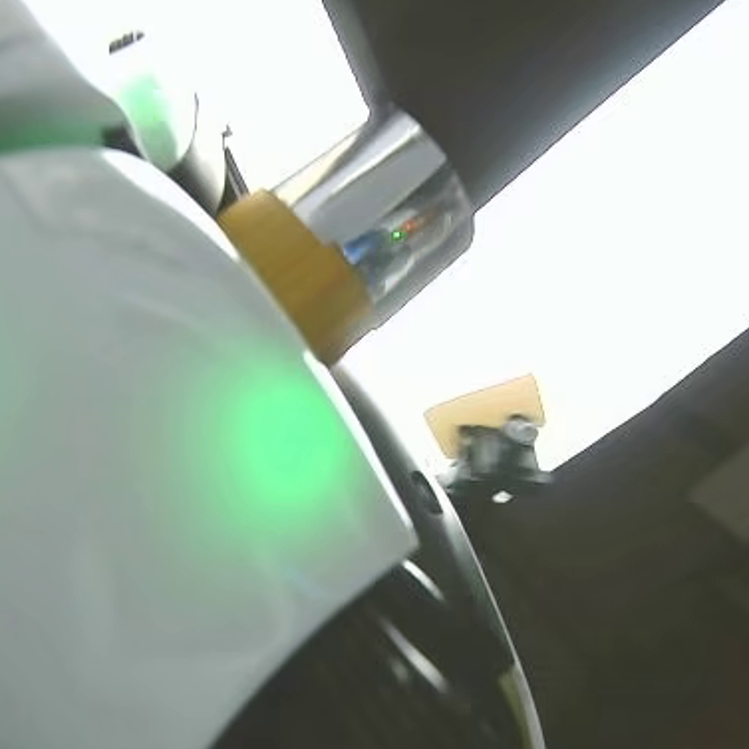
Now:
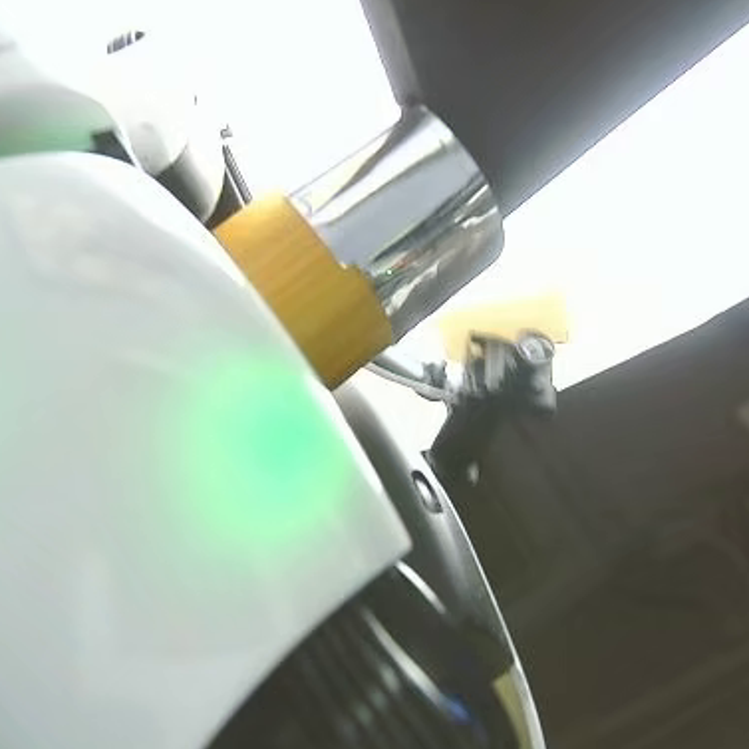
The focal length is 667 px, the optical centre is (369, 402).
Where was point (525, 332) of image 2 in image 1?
[507, 417]
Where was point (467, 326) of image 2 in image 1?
[456, 423]
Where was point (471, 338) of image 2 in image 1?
[461, 432]
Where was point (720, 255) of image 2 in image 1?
[659, 336]
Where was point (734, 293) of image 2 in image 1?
[676, 371]
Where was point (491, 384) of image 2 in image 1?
[483, 470]
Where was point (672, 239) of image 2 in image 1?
[614, 325]
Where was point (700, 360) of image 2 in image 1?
[645, 452]
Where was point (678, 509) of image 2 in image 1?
[652, 602]
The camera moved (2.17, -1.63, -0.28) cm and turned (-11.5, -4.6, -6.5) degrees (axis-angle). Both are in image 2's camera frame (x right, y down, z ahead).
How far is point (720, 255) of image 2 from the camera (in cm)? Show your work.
Same point in image 1: (659, 336)
Lens distortion: too large to triangulate
Depth by eye ≈ 55.1 cm
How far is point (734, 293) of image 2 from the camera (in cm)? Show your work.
Same point in image 1: (676, 371)
Lens distortion: too large to triangulate
Depth by eye ≈ 60.0 cm
